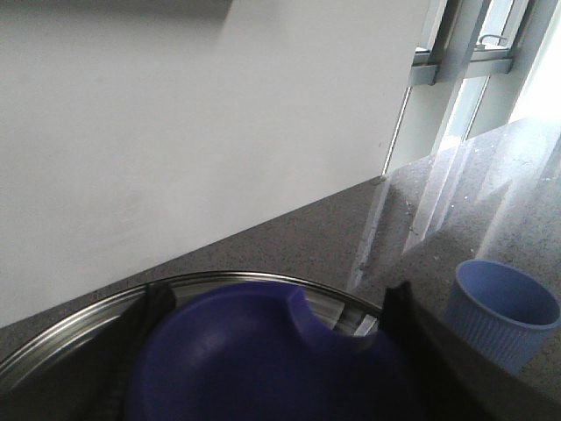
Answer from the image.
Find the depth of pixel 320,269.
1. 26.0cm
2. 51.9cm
2
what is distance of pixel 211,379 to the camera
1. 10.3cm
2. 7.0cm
1
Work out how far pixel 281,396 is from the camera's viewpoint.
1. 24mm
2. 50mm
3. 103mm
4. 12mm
3
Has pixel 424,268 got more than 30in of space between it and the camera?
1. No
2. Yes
1
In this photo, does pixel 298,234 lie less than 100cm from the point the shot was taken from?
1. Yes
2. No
1
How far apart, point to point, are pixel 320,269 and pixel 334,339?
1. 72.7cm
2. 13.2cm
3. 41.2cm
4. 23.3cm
3
